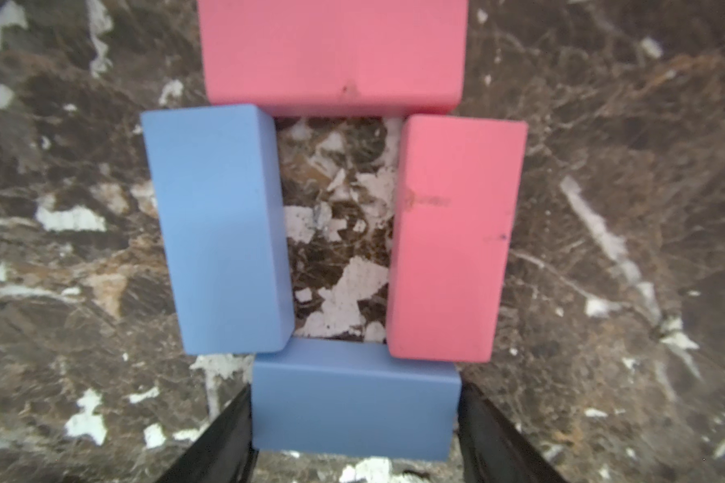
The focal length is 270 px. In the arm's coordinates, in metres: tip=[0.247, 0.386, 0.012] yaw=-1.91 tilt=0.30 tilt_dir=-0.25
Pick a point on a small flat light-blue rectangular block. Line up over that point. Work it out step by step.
Small flat light-blue rectangular block: pixel (353, 418)
Where the gripper would land: (360, 400)
Gap right in the image ≈ -0.001 m
Gap up in the image ≈ 0.006 m (measured parallel to the ground, though from here the point appears below the landing spot)
Image right, in the arm's axes = (cos(yaw), sin(yaw)) = (cos(-1.91), sin(-1.91)) = (-0.333, -0.943)
Image up, in the arm's axes = (-sin(yaw), cos(yaw)) = (0.943, -0.333)
Move = gap right × image right + gap up × image up = -0.001 × (-0.333, -0.943) + 0.006 × (0.943, -0.333) = (0.006, -0.001) m
Target = tip + move = (0.247, 0.386) + (0.006, -0.001) = (0.253, 0.385) m
Length of the move = √(0.006² + (-0.001)²) = 0.006 m
Lined up before moving (within 0.02 m)? 0.006 < 0.02, so yes
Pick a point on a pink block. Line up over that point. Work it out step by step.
Pink block: pixel (455, 240)
Where the gripper would land: (360, 400)
Gap right in the image ≈ 0.025 m
Gap up in the image ≈ 0.055 m
Image right, in the arm's axes = (cos(yaw), sin(yaw)) = (cos(-1.91), sin(-1.91)) = (-0.333, -0.943)
Image up, in the arm's axes = (-sin(yaw), cos(yaw)) = (0.943, -0.333)
Move = gap right × image right + gap up × image up = 0.025 × (-0.333, -0.943) + 0.055 × (0.943, -0.333) = (0.044, -0.042) m
Target = tip + move = (0.247, 0.386) + (0.044, -0.042) = (0.291, 0.344) m
Length of the move = √(0.044² + (-0.042)²) = 0.061 m
Lined up before moving (within 0.02 m)? 0.061 ≥ 0.02, so no
